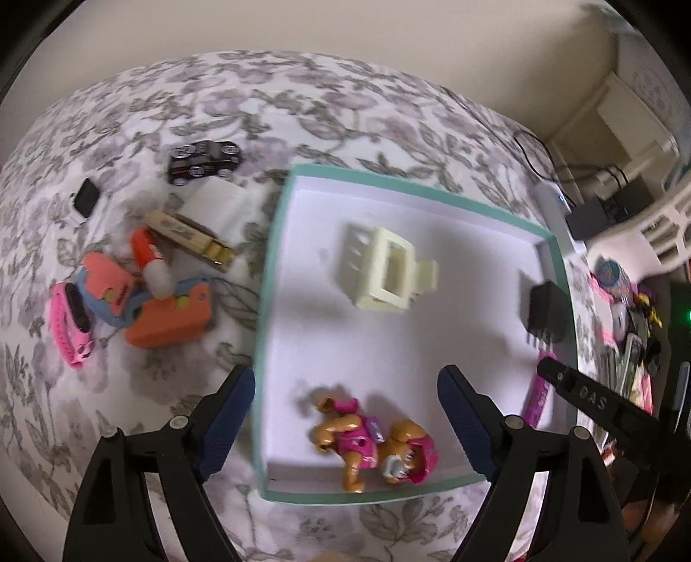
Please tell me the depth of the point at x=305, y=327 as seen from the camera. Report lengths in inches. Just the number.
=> 7.0
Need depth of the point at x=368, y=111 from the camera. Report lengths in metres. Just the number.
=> 0.263
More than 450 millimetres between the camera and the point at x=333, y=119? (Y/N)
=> N
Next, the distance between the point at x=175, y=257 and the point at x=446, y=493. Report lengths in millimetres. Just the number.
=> 284
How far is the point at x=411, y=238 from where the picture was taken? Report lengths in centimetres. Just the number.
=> 21.5
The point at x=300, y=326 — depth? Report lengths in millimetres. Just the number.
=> 177
